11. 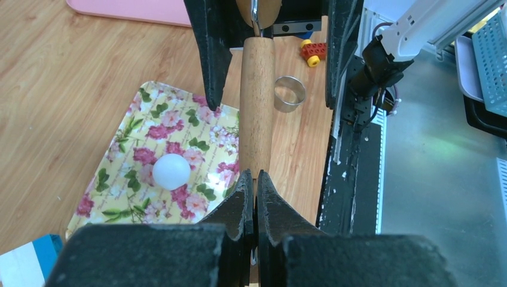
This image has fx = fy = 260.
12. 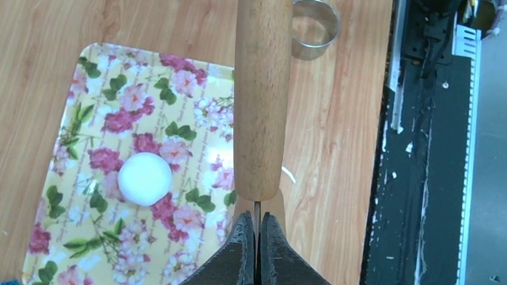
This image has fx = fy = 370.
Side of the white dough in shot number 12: left.
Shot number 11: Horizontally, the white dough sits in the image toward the left.
